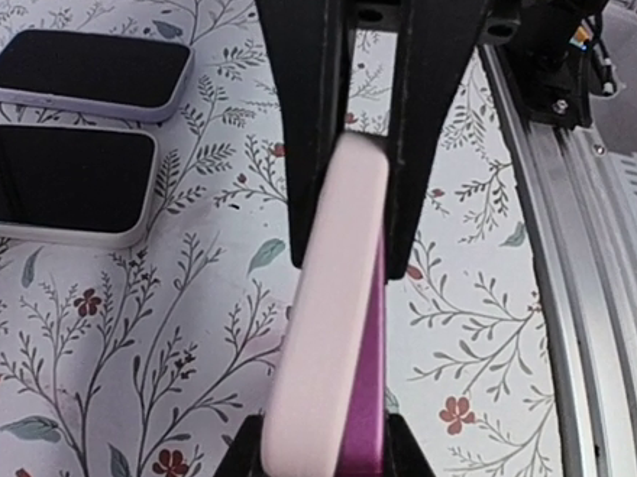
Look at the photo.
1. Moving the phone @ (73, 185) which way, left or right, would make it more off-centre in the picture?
left
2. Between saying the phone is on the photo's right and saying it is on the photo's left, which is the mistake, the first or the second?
the first
